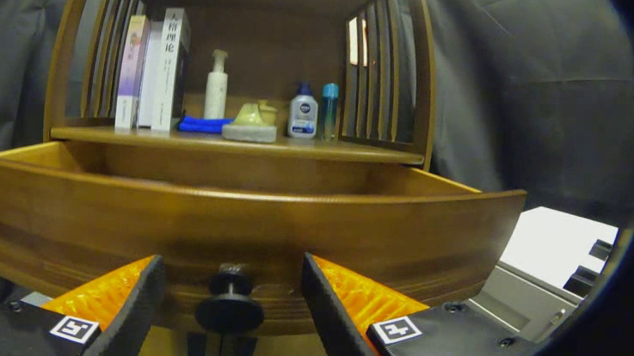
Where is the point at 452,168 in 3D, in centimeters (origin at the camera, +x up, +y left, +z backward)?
(3.0, -57.5, -108.9)

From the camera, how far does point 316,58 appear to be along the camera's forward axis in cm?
66.6

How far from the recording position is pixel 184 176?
1.333 ft

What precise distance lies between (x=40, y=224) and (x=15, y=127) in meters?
0.863

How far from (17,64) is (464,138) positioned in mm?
1713

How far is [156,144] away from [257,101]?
1.296 feet

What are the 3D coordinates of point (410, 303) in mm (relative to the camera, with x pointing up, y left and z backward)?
(-62, -45, -107)

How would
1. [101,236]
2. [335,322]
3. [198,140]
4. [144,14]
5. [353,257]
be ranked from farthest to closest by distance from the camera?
[144,14] → [198,140] → [353,257] → [101,236] → [335,322]

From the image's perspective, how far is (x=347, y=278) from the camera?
0.135 metres

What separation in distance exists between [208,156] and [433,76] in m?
0.376

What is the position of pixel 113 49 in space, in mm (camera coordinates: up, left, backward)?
(286, 378, -385)

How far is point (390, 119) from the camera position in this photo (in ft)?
1.614

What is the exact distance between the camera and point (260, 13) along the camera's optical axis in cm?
59.5

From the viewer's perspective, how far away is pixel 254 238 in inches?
6.21

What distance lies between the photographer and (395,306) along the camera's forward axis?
10.6 centimetres

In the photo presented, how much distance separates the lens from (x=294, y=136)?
60.5 centimetres

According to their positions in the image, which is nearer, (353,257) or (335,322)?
(335,322)

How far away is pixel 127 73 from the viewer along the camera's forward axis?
36.9 cm

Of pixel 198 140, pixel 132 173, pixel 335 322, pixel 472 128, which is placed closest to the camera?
pixel 335 322

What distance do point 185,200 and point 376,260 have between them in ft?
0.433

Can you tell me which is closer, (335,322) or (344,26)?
(335,322)

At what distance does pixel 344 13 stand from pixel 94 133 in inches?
25.12

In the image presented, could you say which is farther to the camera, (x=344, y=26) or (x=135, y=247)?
(x=344, y=26)
